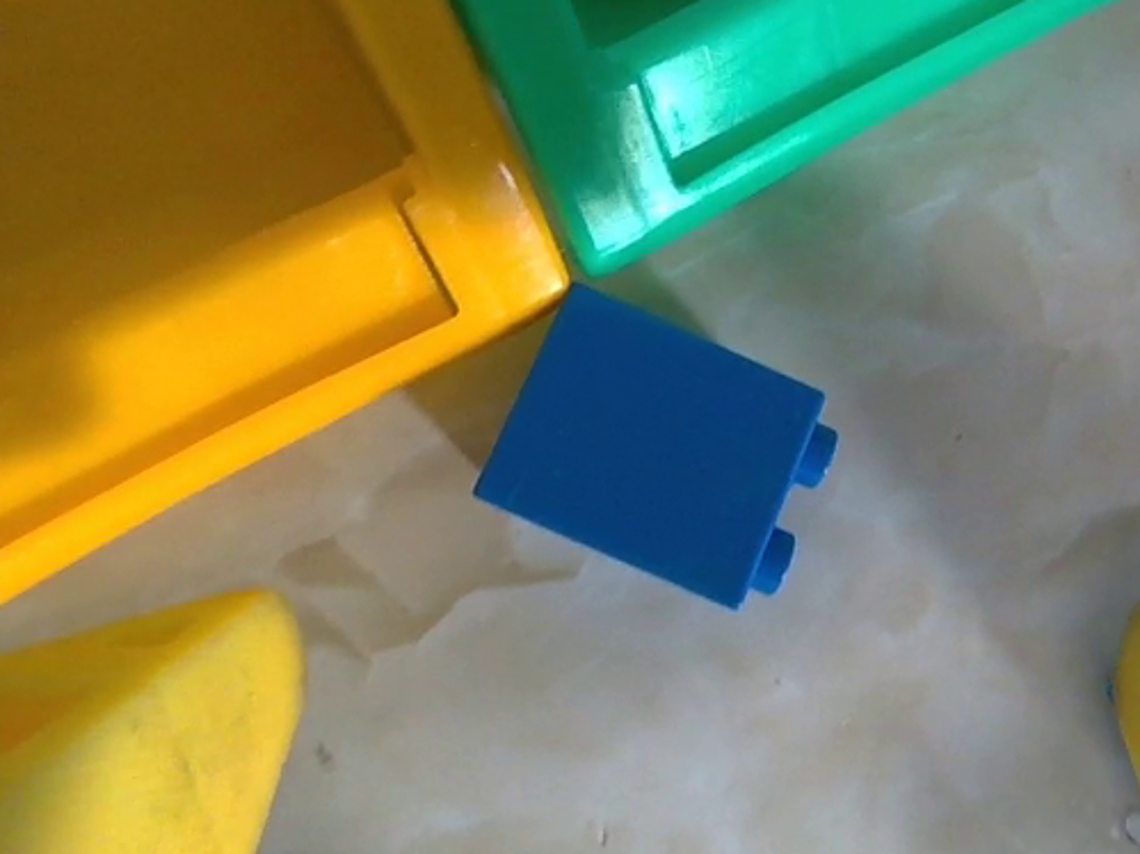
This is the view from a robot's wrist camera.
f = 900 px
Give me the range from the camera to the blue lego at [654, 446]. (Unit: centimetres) 12.0cm
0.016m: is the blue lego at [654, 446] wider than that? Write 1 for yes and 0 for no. 1
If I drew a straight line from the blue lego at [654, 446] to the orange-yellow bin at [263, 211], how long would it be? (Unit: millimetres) 57mm
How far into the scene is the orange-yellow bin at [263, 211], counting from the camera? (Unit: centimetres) 10.7cm
